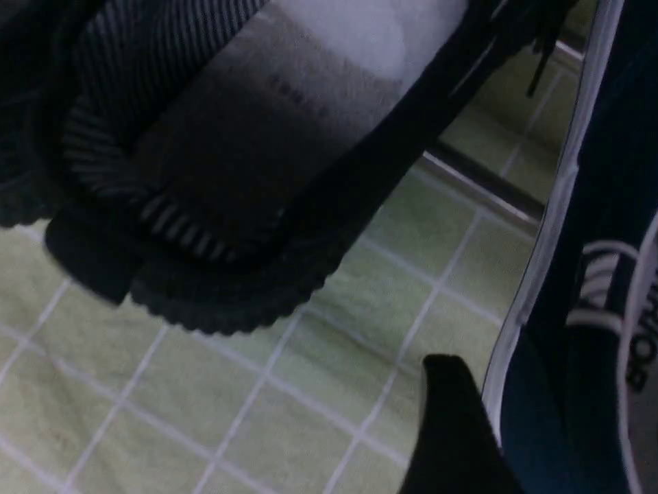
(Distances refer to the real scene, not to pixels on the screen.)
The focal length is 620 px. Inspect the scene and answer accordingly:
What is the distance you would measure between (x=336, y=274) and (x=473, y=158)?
0.084 meters

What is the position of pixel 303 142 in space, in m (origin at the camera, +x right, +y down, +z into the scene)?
(-0.011, -0.047, 0.276)

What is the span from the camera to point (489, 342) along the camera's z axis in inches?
11.13

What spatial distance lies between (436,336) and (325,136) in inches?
4.05

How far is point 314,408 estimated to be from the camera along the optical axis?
277 millimetres

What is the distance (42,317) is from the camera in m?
0.280

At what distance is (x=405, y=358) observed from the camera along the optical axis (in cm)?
28.1

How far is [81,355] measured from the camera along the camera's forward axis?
0.913 ft

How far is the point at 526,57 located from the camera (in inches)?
11.95

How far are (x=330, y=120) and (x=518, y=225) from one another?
3.92 inches

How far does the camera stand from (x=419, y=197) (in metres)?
0.292

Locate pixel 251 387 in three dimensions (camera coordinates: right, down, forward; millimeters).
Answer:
(-35, 63, 278)

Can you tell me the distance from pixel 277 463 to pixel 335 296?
78mm

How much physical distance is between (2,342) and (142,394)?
6.9cm

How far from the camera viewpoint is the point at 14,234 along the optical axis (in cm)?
28.6

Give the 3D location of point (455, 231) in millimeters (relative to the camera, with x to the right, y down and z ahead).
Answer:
(59, -7, 291)

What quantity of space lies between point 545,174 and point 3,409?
27.0cm

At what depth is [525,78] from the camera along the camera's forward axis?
30.2 cm
